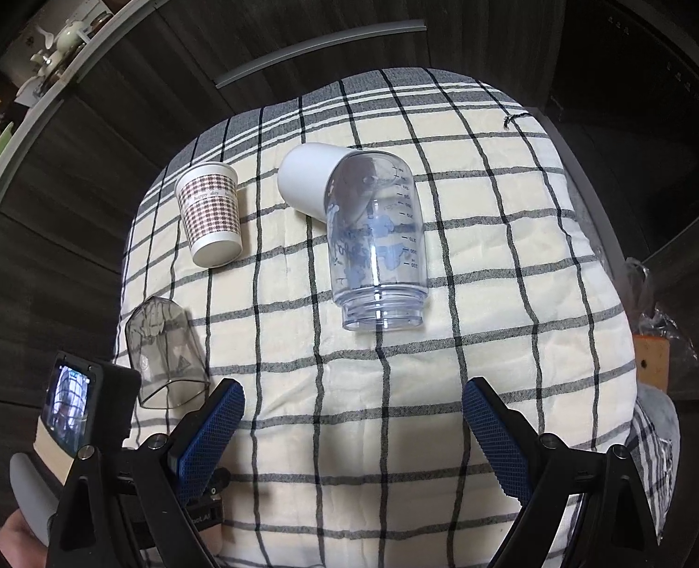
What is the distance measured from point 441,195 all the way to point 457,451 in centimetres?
21.6

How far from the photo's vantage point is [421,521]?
0.159 metres

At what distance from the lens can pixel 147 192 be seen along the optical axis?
0.389m

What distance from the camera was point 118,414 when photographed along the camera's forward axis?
0.096 m

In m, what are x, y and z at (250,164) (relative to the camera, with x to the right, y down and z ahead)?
(-0.126, -0.153, 0.327)

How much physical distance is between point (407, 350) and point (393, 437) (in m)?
0.067

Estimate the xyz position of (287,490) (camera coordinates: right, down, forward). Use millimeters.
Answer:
(-53, 172, 190)

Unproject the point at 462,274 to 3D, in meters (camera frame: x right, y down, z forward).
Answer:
(0.091, -0.008, 0.218)

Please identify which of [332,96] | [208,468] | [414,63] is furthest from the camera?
[414,63]

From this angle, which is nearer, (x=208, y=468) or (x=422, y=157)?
(x=208, y=468)

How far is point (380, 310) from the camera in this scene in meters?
0.177

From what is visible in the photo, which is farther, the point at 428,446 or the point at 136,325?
the point at 136,325

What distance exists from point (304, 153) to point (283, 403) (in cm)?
20.7

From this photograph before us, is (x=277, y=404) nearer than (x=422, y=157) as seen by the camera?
Yes

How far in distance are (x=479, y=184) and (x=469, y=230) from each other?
0.178 feet

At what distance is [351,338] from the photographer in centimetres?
22.4

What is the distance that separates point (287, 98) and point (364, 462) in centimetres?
89.8

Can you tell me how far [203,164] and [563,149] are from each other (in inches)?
39.36

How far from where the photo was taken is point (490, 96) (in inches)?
10.88

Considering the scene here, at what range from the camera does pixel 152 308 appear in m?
0.225

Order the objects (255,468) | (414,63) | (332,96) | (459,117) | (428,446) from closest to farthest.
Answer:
(428,446), (255,468), (459,117), (332,96), (414,63)

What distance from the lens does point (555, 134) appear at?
68.4cm

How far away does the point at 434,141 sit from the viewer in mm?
270
